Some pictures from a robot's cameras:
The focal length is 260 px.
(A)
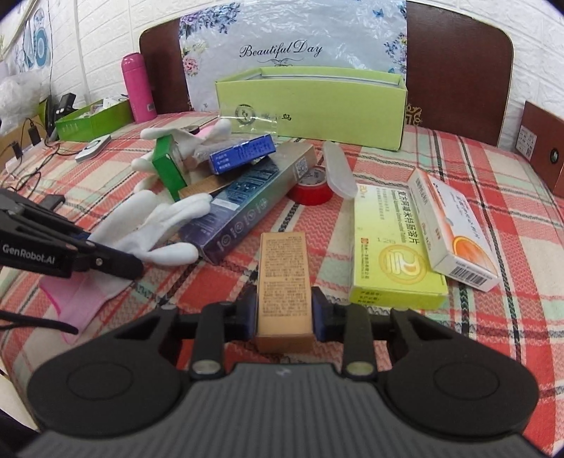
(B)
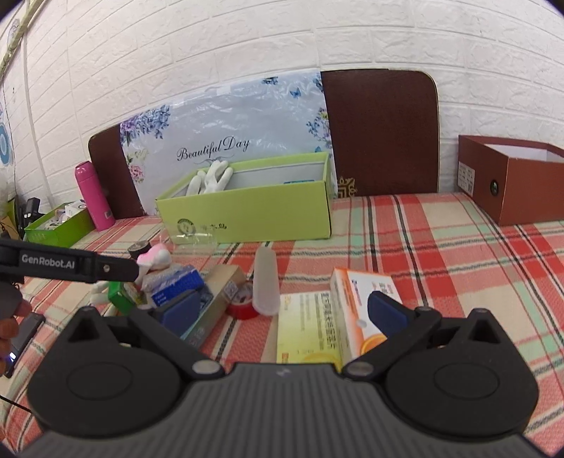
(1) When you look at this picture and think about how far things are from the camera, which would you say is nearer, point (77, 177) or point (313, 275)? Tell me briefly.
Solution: Should be point (313, 275).
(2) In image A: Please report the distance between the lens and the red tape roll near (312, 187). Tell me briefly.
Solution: 24 cm.
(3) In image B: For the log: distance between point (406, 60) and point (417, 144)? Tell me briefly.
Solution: Straight line: 17 cm.
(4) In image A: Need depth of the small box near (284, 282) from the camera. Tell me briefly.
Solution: 14 cm, roughly.
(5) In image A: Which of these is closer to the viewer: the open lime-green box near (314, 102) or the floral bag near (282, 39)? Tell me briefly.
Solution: the open lime-green box
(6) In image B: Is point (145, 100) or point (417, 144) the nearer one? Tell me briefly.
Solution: That's point (417, 144).
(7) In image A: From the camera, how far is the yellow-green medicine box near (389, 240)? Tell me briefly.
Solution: I'd say 18 cm.
